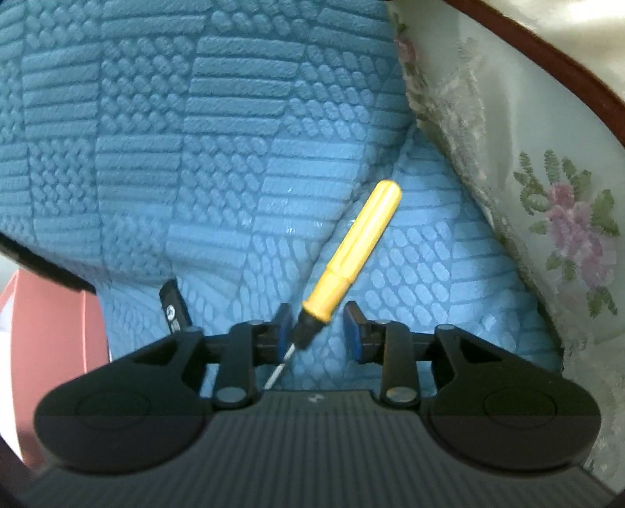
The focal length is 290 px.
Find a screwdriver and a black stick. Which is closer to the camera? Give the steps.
Screwdriver: pixel (352, 254), depth ≈ 14.5 cm
Black stick: pixel (175, 309), depth ≈ 20.2 cm
Comparison: 14.5 < 20.2
Closer to the camera: screwdriver
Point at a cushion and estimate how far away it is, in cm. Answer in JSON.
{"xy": [195, 156], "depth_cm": 18.4}
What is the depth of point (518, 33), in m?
0.064
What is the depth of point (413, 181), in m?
0.184
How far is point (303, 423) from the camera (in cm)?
4.8
